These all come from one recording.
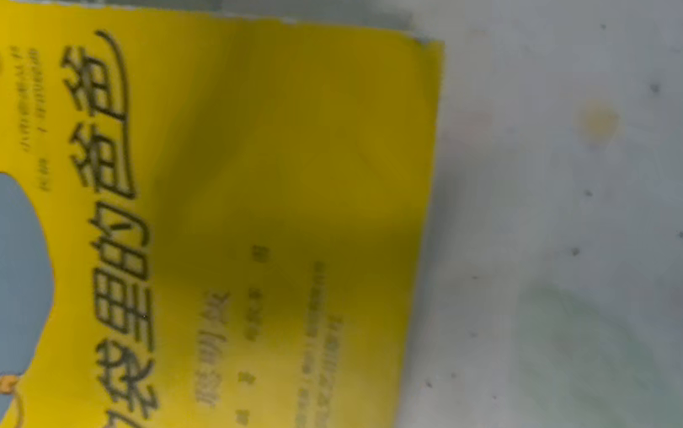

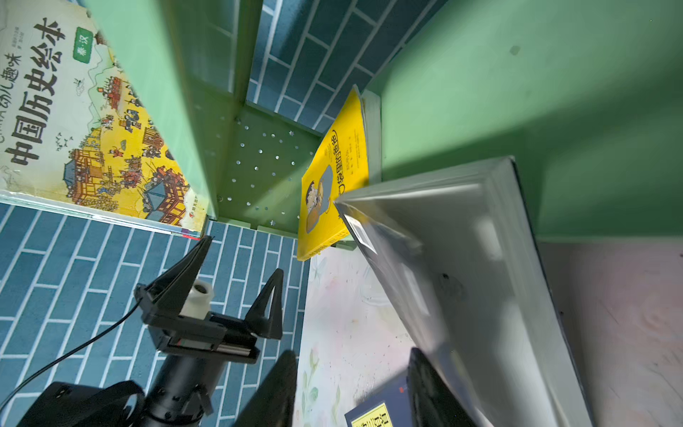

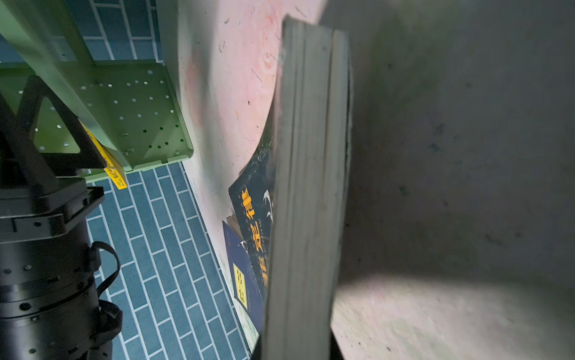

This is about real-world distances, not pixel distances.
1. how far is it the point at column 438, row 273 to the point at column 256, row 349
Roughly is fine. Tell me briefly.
approx 72 millimeters
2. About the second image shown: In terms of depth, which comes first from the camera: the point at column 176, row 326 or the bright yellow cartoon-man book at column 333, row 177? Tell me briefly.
The point at column 176, row 326 is closest.
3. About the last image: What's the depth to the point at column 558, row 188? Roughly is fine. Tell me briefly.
Depth: 53 millimeters.
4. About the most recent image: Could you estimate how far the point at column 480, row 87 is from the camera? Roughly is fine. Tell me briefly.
Maybe 61 millimeters.
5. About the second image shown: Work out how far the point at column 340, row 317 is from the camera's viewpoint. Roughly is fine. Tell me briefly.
I'd say 516 millimeters.
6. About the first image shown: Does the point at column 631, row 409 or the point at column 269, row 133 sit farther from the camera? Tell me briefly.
Probably the point at column 631, row 409.
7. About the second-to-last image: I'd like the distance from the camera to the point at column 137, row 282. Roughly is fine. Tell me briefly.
It's about 588 millimeters away.
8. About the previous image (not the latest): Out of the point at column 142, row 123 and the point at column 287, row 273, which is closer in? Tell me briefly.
The point at column 142, row 123 is nearer the lens.
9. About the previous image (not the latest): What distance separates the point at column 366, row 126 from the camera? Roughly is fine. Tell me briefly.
It's 261 millimeters away.
